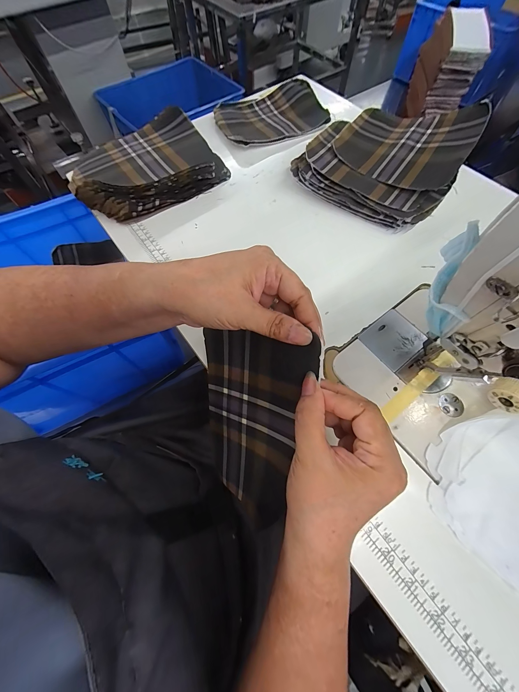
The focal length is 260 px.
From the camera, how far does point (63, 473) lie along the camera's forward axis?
0.208m

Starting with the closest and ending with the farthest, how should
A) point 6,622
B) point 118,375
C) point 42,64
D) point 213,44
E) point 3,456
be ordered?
1. point 6,622
2. point 3,456
3. point 118,375
4. point 42,64
5. point 213,44

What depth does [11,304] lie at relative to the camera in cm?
21.4

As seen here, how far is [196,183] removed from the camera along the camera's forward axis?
1.300 feet

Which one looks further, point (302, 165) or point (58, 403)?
point (58, 403)

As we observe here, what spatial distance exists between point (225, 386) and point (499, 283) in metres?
0.231

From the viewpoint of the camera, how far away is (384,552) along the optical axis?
0.728ft

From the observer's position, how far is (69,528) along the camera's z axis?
0.169m

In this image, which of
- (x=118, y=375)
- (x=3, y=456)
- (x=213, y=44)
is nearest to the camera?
(x=3, y=456)

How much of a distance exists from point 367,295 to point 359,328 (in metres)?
0.049

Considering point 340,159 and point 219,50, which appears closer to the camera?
point 340,159

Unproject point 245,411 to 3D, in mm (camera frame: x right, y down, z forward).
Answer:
(-15, 68, 268)

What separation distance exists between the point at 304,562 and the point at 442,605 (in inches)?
5.38

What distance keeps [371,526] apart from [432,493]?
64mm

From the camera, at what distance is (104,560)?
16.8 cm

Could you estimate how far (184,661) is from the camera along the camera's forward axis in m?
0.177

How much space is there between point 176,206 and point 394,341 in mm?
369

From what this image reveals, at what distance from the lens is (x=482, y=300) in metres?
0.164

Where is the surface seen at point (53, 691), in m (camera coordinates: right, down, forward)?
(-0.105, 0.175, 0.132)

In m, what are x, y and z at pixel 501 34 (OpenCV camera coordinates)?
(0.755, -0.973, 0.813)

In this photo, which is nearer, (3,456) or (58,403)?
(3,456)

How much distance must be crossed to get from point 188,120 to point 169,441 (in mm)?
514

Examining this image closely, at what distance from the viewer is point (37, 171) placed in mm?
1299
